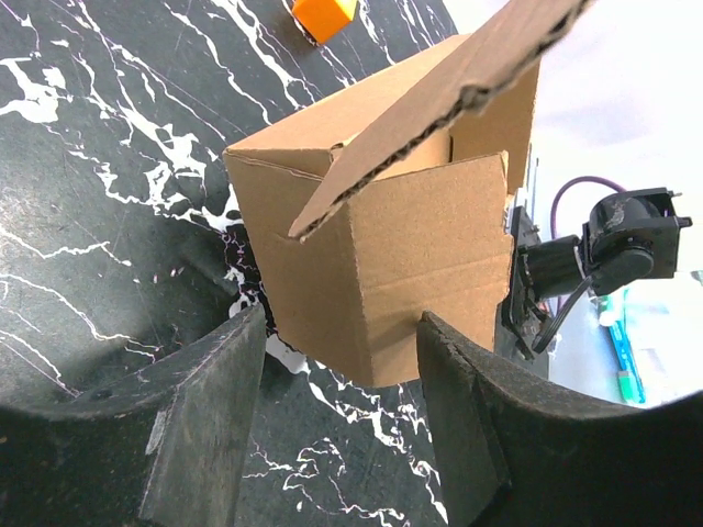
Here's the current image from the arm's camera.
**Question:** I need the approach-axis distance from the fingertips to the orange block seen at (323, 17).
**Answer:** 21.4 centimeters

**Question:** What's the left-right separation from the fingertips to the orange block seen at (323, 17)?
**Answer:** 1.3 centimeters left

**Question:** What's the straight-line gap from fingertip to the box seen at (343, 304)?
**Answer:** 1.1 centimeters

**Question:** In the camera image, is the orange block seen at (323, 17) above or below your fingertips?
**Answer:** above

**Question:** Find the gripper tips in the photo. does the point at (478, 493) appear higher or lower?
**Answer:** lower

